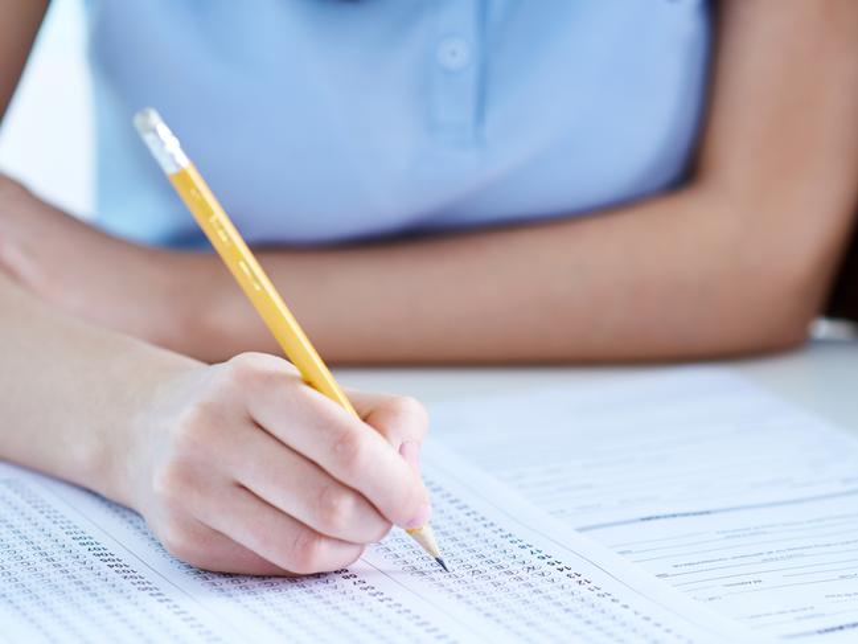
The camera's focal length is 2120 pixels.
Edge to edge, the yellow pencil spans 8 mm.
The estimate for the length of the yellow pencil is 175 mm.
The camera is separated from the yellow pencil by 681 mm.
